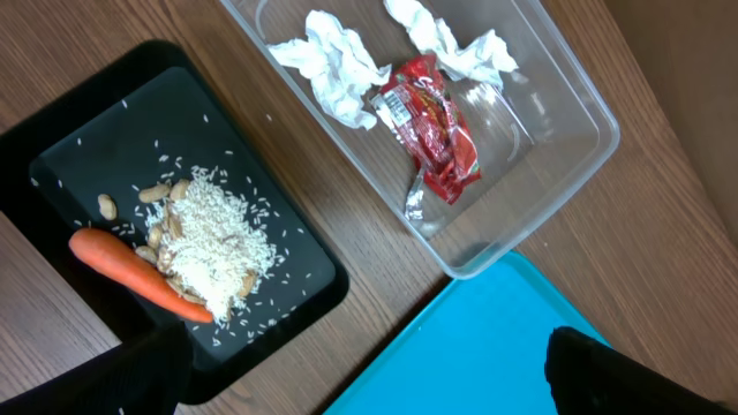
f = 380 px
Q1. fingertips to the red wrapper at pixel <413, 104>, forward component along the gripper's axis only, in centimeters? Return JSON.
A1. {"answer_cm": 28.2}

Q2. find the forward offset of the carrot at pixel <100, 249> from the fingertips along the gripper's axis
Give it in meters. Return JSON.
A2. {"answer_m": 0.191}

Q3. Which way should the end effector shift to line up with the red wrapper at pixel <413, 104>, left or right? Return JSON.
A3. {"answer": "right"}

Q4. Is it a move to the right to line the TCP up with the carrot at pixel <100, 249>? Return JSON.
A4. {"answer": false}

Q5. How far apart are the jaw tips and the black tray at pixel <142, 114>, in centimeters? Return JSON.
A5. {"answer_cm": 33.2}

